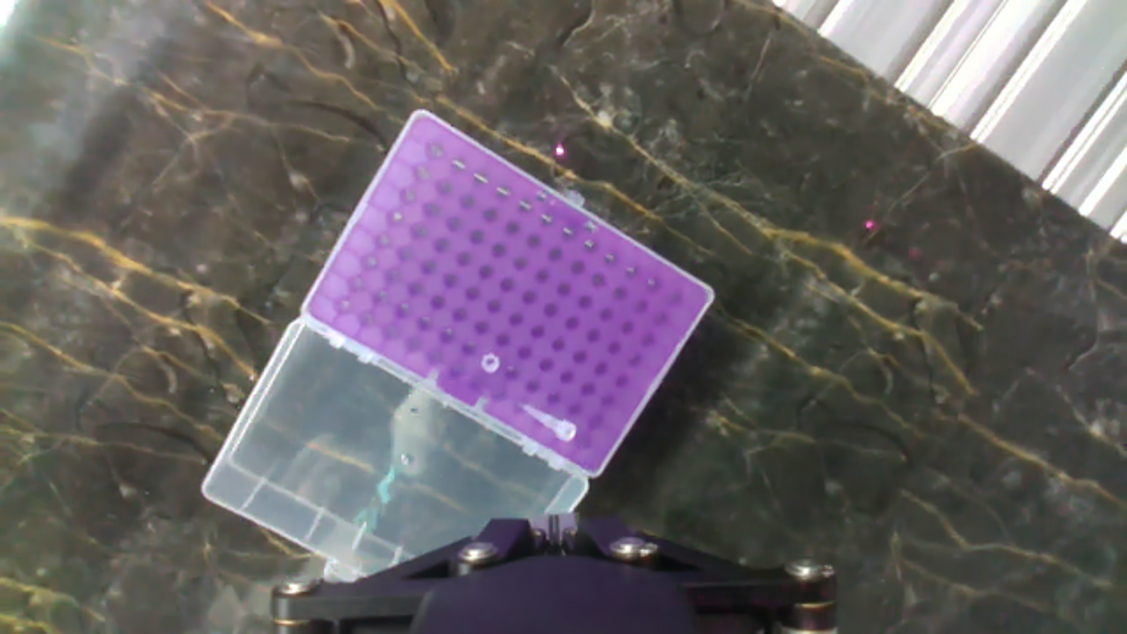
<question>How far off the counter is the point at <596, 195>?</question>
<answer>It's 0 mm up.</answer>
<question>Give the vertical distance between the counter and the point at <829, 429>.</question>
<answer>It's 0 mm up.</answer>
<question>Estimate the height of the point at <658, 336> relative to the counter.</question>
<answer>It's 45 mm up.</answer>
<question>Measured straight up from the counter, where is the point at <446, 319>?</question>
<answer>It's 45 mm up.</answer>
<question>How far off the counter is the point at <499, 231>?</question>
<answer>Its height is 45 mm.</answer>
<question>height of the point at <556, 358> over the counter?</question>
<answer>Its height is 45 mm.</answer>
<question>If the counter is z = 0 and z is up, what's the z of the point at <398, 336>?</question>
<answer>It's 45 mm up.</answer>
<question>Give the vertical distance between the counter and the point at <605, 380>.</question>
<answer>It's 45 mm up.</answer>
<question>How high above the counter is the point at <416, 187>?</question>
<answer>Its height is 44 mm.</answer>
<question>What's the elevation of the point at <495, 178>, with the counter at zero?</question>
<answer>Its height is 45 mm.</answer>
